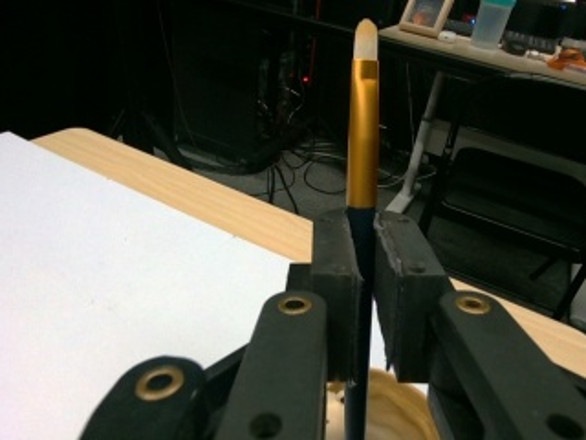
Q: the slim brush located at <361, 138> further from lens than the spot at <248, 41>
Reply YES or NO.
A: NO
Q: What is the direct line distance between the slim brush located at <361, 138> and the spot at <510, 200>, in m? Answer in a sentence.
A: The distance of the slim brush located at <361, 138> from the spot at <510, 200> is about 1.091 metres.
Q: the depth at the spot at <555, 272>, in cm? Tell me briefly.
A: The spot at <555, 272> sits 148.7 centimetres from the camera.
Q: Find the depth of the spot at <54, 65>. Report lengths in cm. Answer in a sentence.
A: The spot at <54, 65> has a depth from the camera of 143.0 centimetres.
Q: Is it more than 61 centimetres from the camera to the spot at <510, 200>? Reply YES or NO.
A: YES
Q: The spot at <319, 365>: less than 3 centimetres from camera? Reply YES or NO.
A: NO
